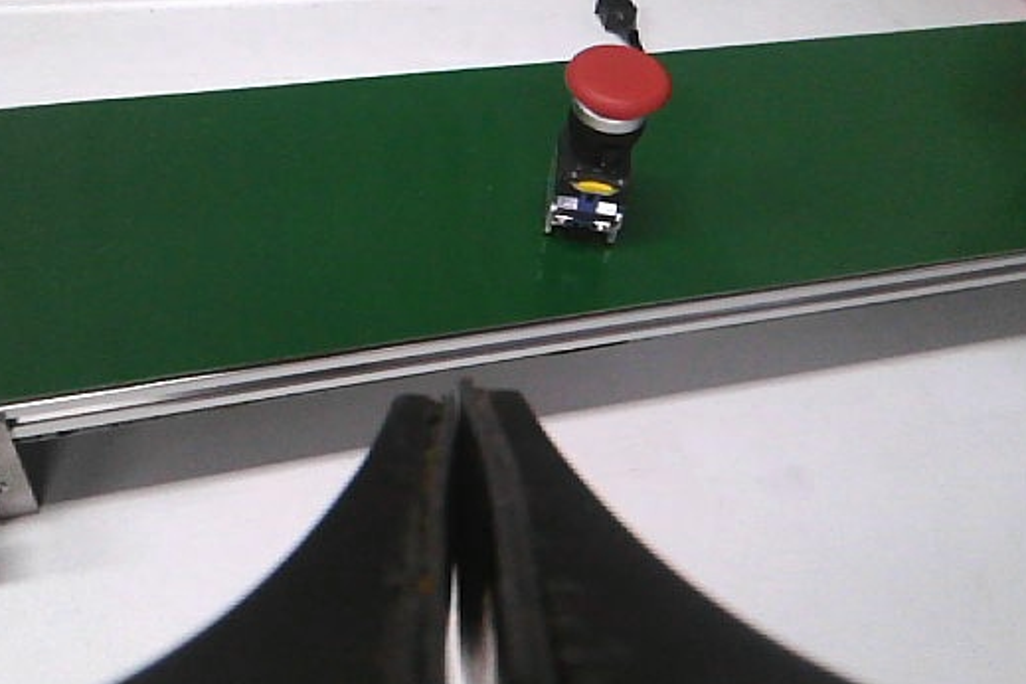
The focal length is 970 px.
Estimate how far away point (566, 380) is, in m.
0.432
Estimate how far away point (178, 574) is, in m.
0.358
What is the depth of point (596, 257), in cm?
38.6
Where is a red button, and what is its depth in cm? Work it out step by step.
Pixel: (619, 82)
Edges: (566, 83), (671, 83)
Span in the image = 671 - 566 = 105 px
True span ~ 3.7 cm
Distance from the camera = focal length * true span / span in the image = 970 * 3.7 / 105 = 34.2 cm
